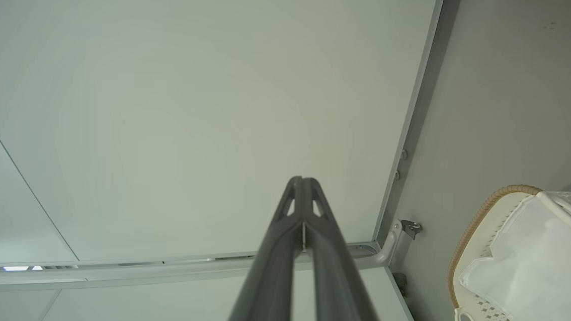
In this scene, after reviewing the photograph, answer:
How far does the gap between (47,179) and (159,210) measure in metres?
0.323

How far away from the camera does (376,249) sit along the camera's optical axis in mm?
1008

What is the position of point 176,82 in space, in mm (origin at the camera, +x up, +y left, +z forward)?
(196, 273, 632)

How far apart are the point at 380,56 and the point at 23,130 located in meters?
0.964

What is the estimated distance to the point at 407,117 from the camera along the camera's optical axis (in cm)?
74.9

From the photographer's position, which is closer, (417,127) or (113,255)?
(417,127)

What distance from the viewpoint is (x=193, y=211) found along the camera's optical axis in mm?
851

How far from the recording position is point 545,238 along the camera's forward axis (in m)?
0.375

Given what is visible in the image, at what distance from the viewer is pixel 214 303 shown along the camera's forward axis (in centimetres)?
79.1

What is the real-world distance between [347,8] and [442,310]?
2.907ft

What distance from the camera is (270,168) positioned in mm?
798

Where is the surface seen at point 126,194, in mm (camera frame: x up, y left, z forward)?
(-109, 499, 788)

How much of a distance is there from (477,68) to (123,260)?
1283 millimetres

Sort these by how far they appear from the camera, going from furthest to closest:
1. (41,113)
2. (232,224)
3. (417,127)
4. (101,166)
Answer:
(232,224), (417,127), (101,166), (41,113)

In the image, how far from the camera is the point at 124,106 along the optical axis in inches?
25.52

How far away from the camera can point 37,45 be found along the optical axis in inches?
21.88

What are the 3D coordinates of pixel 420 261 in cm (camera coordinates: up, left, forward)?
(-34.7, -46.2, 81.9)

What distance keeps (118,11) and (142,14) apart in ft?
0.157

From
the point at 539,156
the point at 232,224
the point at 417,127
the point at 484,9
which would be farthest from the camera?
the point at 232,224

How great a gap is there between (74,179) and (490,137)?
3.658 ft

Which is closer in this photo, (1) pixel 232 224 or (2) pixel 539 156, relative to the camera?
(2) pixel 539 156

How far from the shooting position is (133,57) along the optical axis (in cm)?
59.3

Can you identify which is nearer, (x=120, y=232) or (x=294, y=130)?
(x=294, y=130)
